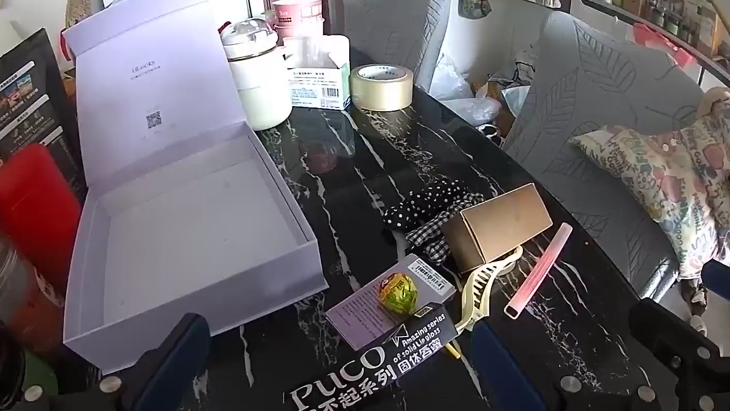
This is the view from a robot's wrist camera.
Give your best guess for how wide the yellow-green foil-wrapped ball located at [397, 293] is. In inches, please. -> Best guess: 1.1 in.
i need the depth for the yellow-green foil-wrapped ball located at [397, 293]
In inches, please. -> About 8.0 in.
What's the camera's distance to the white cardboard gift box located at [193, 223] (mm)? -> 319 mm or so.
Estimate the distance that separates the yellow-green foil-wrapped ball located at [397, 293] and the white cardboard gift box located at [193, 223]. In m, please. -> Straight line: 0.232 m.
